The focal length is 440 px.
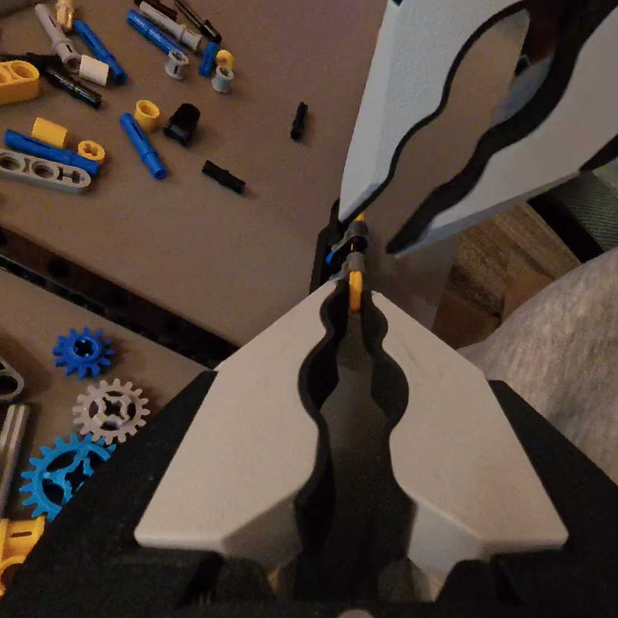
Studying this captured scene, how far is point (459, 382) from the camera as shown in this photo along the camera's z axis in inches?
3.54

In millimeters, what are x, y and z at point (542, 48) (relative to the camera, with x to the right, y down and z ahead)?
(90, -98, 165)

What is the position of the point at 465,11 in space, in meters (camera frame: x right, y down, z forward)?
(0.038, -0.069, 0.105)

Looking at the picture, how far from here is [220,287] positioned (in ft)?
0.528

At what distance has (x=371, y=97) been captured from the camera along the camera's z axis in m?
0.125

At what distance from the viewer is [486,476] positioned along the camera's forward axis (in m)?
0.069

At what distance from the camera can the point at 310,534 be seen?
71mm

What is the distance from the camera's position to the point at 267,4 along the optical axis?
246mm

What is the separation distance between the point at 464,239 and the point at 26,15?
143.2 cm

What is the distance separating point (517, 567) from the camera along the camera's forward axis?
0.056 m

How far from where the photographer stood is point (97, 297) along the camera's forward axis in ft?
0.436

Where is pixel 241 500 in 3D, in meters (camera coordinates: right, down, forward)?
(-0.010, 0.030, 0.069)

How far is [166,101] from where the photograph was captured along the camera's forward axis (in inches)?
7.32
